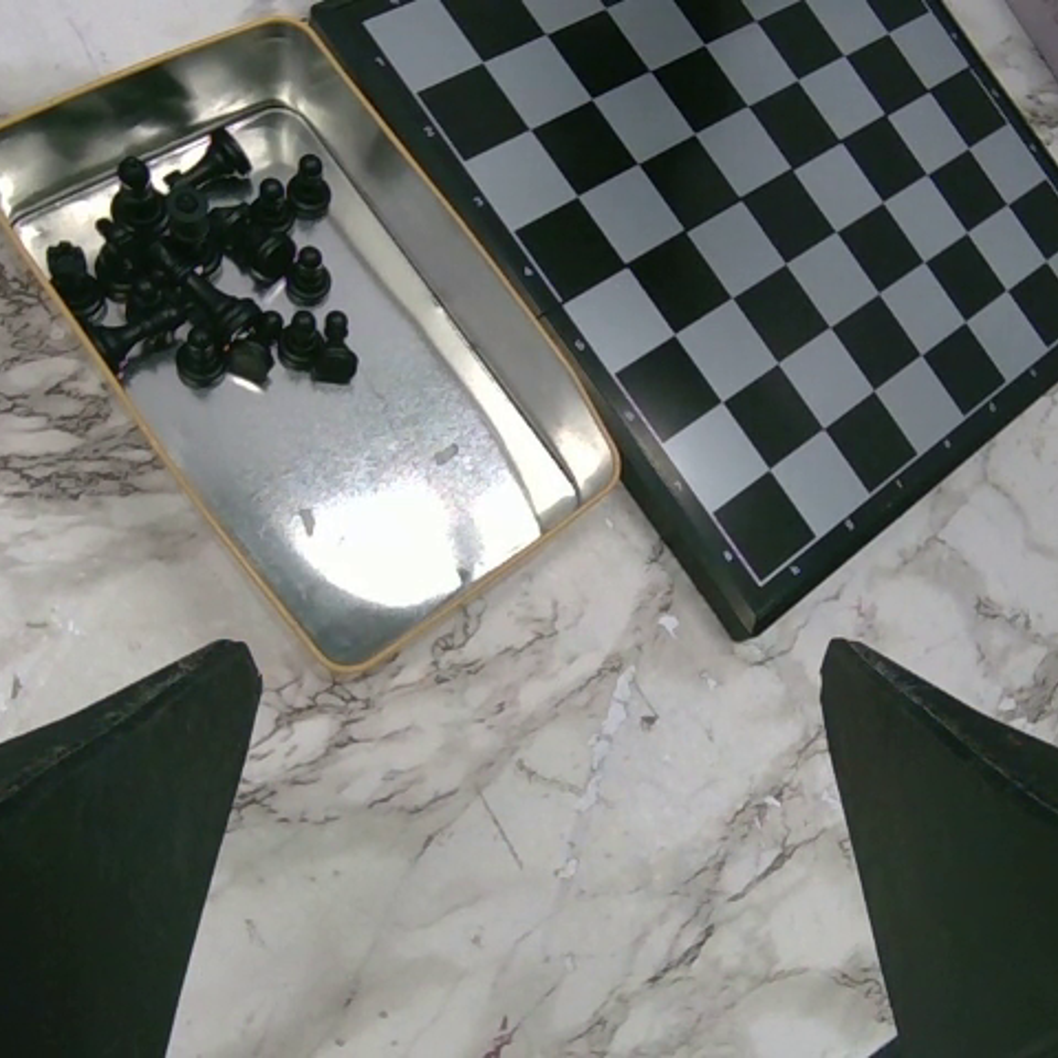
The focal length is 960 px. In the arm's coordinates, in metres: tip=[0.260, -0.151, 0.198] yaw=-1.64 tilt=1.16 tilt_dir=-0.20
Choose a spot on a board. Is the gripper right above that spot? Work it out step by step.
Board: pixel (757, 188)
Spot straight below the gripper: (388, 738)
Error right in the picture ≈ 0.136 m
Error up in the picture ≈ 0.224 m
Picture right, in the arm's axes = (cos(yaw), sin(yaw)) = (cos(-1.64), sin(-1.64)) = (-0.069, -0.998)
Picture up, in the arm's axes = (-sin(yaw), cos(yaw)) = (0.998, -0.069)
Move = error right × picture right + error up × picture up = 0.136 × (-0.069, -0.998) + 0.224 × (0.998, -0.069) = (0.214, -0.151) m
Target = tip + move = (0.260, -0.151) + (0.214, -0.151) = (0.474, -0.302) m
Length of the move = √(0.214² + (-0.151)²) = 0.262 m
Lined up (within 0.02 m)? 0.262 ≥ 0.02, so no
